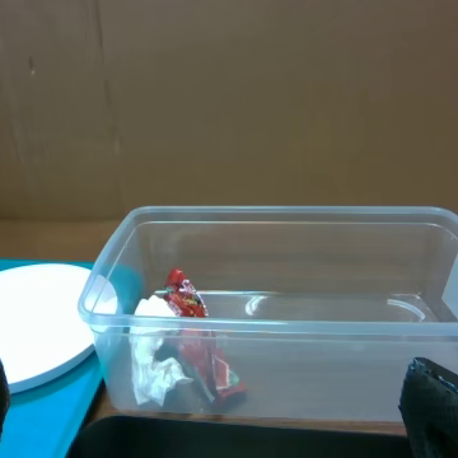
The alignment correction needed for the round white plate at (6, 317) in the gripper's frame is 8 in left and 7 in down.
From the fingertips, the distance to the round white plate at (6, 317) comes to 15 in.
